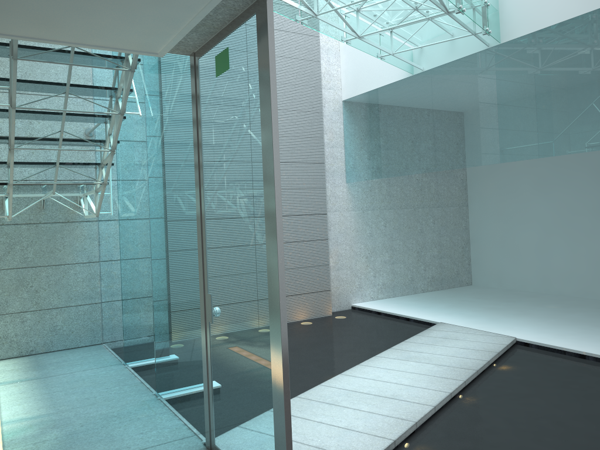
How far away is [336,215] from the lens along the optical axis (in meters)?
6.65

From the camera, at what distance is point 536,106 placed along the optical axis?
441 cm

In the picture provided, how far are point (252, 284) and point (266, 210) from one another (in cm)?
34

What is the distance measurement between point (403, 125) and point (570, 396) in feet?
10.9

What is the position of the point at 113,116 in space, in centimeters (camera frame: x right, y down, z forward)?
(-130, -63, 361)

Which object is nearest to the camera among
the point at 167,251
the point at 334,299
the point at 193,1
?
the point at 193,1

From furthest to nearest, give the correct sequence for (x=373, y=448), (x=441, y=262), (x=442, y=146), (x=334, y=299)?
(x=441, y=262) → (x=334, y=299) → (x=442, y=146) → (x=373, y=448)

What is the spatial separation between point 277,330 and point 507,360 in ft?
9.49

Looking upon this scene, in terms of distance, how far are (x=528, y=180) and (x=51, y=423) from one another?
6275 millimetres

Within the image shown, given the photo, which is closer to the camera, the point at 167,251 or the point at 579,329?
the point at 167,251

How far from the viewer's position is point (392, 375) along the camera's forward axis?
3732 millimetres

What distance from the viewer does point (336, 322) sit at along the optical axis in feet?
19.4

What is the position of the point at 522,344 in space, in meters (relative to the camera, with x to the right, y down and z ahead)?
(1.97, 1.21, 4.58)

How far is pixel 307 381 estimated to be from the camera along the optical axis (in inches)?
152

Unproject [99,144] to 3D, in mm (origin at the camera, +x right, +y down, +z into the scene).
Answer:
(-1532, -478, 3965)

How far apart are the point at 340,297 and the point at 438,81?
2916 mm

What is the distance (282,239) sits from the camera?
199 cm

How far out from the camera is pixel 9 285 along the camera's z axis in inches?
186

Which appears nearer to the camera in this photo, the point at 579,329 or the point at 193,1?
the point at 193,1

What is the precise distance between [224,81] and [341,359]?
2851mm

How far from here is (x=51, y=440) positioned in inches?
113

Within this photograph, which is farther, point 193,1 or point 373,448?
point 373,448

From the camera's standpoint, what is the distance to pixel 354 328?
5.58 meters
